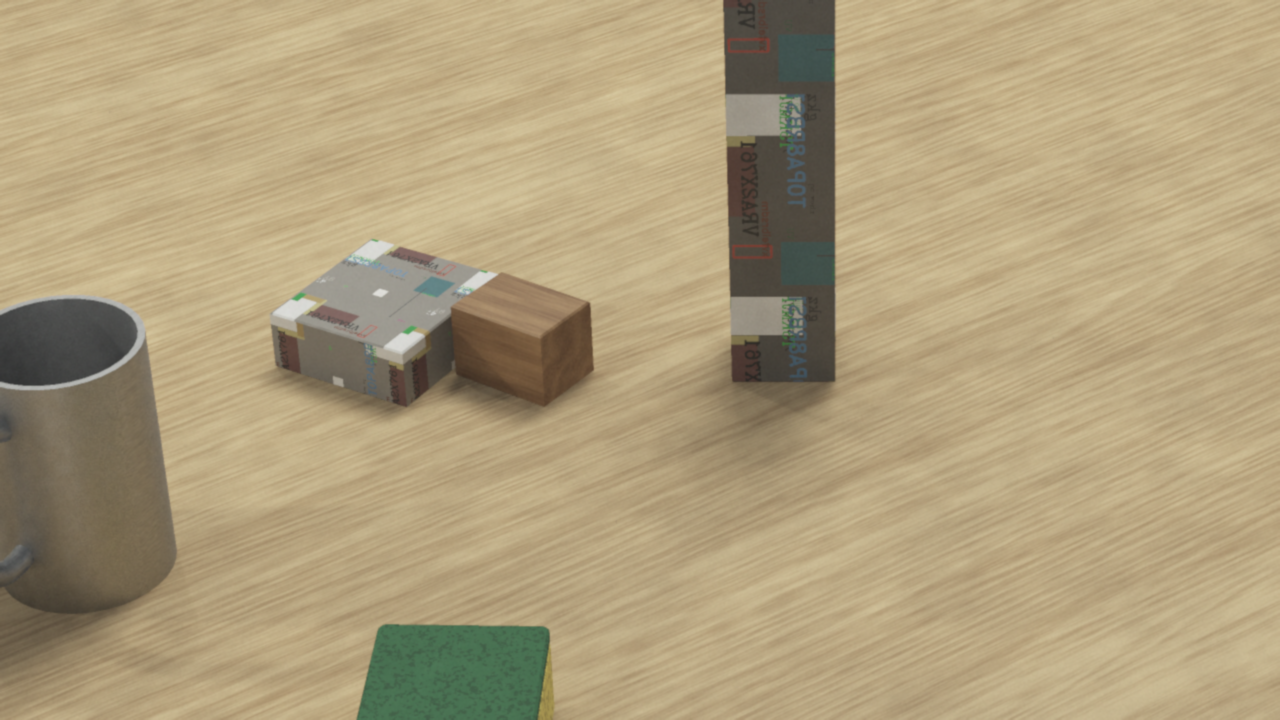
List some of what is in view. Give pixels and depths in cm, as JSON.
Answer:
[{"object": "box", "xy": [376, 322], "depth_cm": 135.7}]

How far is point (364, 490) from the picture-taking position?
129.3cm

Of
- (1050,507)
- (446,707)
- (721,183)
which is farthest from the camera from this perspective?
(721,183)

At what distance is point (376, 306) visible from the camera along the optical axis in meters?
1.369

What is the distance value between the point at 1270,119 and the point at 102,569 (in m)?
0.682

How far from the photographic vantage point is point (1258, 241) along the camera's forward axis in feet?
4.758

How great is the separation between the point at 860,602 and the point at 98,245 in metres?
0.481

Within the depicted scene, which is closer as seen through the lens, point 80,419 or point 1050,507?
point 80,419

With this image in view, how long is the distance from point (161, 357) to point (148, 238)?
0.117 m

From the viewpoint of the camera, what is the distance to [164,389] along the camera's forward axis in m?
1.370

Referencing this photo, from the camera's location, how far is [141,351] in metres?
1.193

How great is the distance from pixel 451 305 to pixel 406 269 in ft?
0.136

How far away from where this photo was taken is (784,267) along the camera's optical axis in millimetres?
1324

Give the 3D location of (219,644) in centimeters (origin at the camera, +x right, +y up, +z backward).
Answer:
(-17.0, -11.5, -120.2)

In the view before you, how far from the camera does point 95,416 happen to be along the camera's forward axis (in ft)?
3.871

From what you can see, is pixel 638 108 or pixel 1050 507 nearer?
pixel 1050 507

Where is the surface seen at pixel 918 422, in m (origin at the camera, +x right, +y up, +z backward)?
(0.124, -0.028, -1.324)

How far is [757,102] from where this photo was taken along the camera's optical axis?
1.282m
